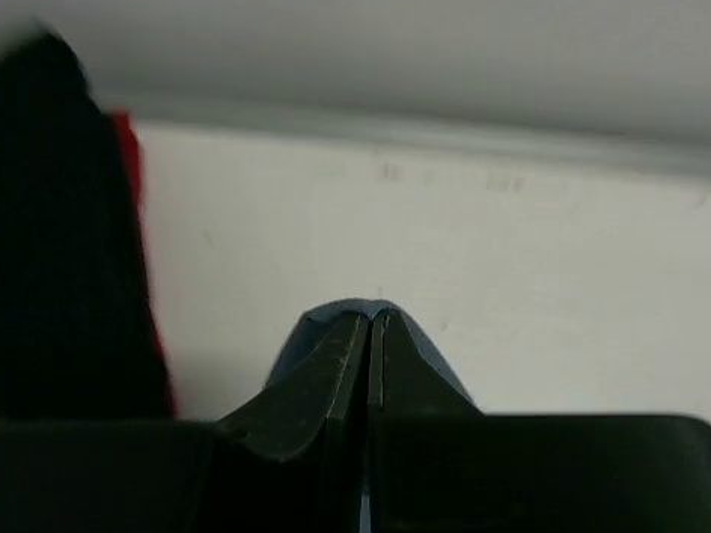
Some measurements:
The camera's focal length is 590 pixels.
Input: What is the distance between point 261,338 and point 565,29, measured point to point in inches? Digits only.
Output: 9.7
Input: Please report the distance between the lens and point 112,62. (in inches) Digits only.
Output: 14.1
Input: Answer this for the image: point 565,29 closer to the camera than point 396,139? (yes/no)
Output: yes
Input: Please identify which of point 372,6 and point 540,231 is nearest the camera.
Output: point 372,6
Input: Taking depth into account, what's the distance between point 112,62 and point 396,139 in inches? Digits only.
Output: 7.1
